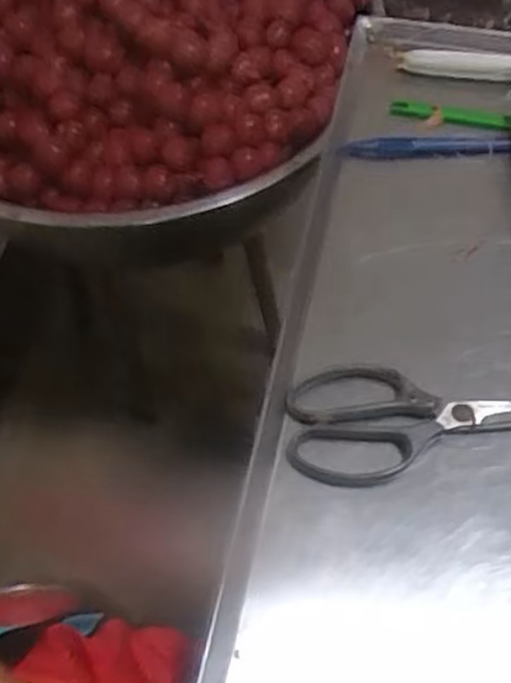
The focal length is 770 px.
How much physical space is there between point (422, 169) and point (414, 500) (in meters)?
0.319

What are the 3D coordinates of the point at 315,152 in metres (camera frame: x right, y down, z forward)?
(0.067, -0.199, 0.857)

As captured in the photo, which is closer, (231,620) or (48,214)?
(231,620)

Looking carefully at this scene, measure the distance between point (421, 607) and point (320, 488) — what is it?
0.351 ft

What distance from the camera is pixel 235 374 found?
142.3 cm

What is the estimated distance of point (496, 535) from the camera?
505 mm

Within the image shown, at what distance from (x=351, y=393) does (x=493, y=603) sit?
0.181 metres

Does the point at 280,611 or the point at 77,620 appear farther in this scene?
the point at 77,620

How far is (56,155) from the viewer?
0.894 m

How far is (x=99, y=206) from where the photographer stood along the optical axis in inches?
34.61

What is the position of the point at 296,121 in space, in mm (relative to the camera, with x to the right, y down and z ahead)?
(47, -235, 874)

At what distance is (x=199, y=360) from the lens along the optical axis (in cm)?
142.5

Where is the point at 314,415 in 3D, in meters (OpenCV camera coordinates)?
(0.044, 0.056, 0.566)

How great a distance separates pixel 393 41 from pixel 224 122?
0.204m

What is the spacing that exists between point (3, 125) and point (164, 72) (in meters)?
0.185

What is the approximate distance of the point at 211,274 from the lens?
1400 mm

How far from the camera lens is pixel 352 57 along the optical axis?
0.786 metres

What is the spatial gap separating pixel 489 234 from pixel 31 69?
0.543 meters

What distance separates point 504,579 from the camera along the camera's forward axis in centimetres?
48.8

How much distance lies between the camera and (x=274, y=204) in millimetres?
892

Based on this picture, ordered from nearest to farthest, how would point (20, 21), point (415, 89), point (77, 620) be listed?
point (77, 620) → point (415, 89) → point (20, 21)

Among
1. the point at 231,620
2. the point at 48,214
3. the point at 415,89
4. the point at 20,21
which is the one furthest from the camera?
the point at 20,21
